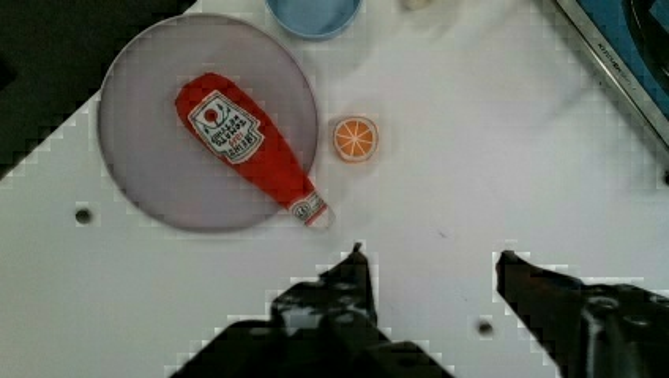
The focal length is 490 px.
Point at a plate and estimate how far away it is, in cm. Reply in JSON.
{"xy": [150, 158], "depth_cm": 54.8}
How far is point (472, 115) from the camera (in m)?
0.554
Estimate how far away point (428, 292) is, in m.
0.549
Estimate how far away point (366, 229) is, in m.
0.552
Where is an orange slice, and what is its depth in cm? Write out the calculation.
Pixel: (355, 139)
Opposite edges: (355, 117), (355, 163)
Size in the image = 163 - 117 = 46 px
Actual size ≈ 5.2 cm
Depth = focal length × actual size / size in the image = 490 × 5.2 / 46 = 55.4 cm
